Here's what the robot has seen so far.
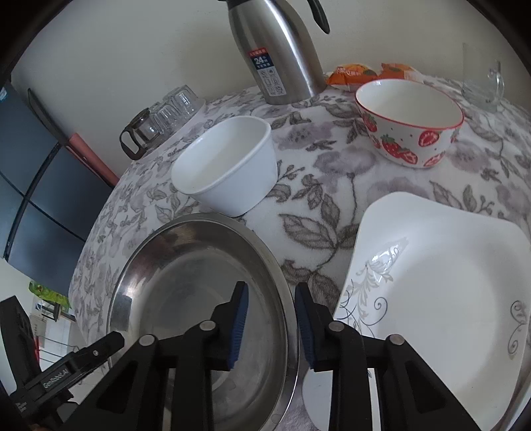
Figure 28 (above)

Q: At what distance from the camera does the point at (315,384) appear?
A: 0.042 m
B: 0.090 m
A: B
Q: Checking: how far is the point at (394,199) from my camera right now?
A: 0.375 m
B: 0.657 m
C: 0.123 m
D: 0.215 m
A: C
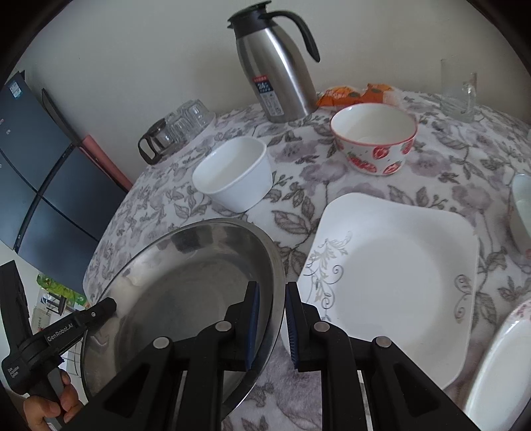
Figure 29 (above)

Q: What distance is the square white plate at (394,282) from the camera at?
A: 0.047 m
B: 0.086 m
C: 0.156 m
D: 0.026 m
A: C
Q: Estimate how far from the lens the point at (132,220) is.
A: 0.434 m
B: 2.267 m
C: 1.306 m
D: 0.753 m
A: A
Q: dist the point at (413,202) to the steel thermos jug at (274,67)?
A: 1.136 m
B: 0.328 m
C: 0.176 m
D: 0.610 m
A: B
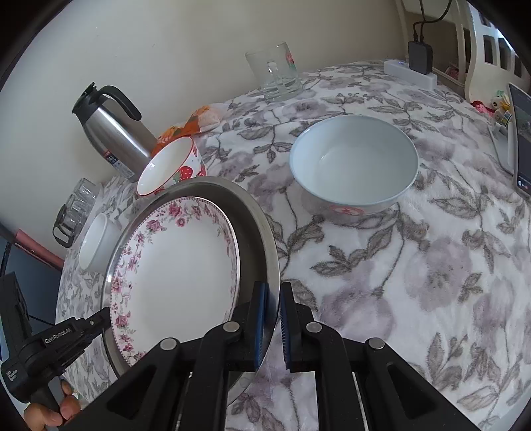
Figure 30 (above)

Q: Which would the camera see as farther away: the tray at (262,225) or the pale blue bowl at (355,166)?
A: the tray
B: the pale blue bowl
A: B
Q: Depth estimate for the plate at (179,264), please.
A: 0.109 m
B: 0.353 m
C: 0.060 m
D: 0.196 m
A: D
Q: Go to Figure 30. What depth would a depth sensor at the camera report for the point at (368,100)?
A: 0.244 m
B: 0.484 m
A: A
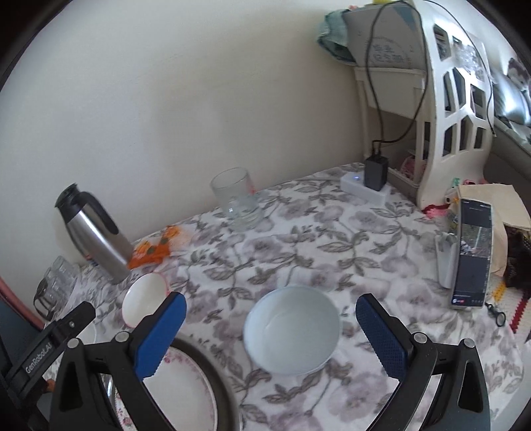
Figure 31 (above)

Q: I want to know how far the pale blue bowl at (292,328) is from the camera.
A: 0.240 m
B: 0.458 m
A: A
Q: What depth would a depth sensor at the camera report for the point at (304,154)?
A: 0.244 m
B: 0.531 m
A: B
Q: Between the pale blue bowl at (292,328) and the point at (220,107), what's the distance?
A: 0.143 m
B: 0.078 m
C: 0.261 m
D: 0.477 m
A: D
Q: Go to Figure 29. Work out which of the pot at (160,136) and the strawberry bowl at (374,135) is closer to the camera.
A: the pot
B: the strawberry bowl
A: B
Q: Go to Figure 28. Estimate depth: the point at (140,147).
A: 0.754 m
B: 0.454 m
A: B
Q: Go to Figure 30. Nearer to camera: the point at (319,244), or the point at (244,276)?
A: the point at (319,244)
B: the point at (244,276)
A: B
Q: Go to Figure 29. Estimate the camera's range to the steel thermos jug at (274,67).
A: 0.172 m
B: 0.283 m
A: B
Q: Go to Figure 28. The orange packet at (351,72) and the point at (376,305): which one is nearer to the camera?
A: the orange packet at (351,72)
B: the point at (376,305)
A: B
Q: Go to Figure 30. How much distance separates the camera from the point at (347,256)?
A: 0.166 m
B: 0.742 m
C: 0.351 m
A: A
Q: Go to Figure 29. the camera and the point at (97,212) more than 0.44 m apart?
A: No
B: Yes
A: B
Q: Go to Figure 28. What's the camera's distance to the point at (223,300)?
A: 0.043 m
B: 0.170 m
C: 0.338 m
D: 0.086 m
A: B
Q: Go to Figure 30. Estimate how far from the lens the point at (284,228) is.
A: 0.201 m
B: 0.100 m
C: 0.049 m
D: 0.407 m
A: A
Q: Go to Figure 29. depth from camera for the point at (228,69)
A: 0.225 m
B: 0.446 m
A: B
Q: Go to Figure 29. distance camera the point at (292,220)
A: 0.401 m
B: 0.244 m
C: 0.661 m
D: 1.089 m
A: B
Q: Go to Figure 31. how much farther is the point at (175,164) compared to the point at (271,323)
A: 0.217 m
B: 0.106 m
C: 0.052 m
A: A
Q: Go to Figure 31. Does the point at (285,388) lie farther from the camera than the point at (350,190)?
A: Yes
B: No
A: B
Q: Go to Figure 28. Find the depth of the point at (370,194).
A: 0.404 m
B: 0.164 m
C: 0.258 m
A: B
